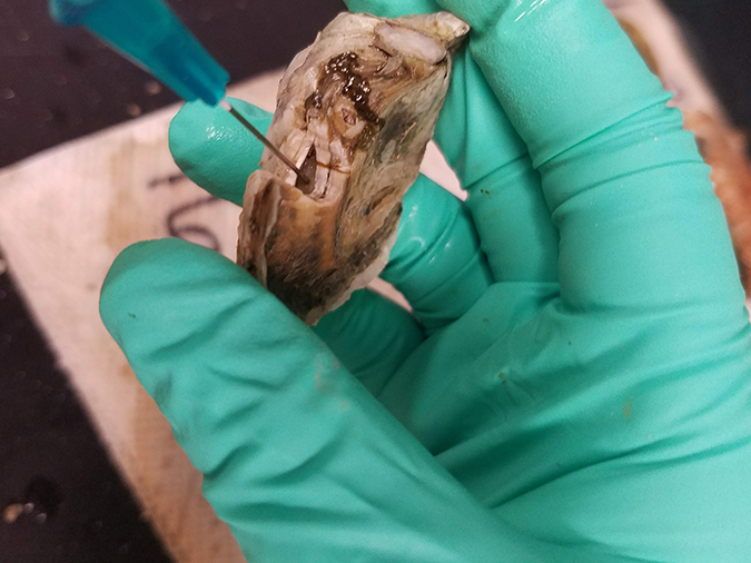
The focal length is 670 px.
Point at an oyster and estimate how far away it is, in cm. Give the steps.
Pixel: (344, 155)
Edges: (282, 299), (406, 17)
Apparent size = sqrt((406 - 282)**2 + (299 - 17)**2) = 308 px
Physical size ~ 4.3 cm
Distance = focal length * physical size / apparent size = 670 * 4.3 / 308 = 9.4 cm
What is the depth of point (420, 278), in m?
0.132
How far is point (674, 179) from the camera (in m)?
0.097
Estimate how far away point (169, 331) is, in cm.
9.1
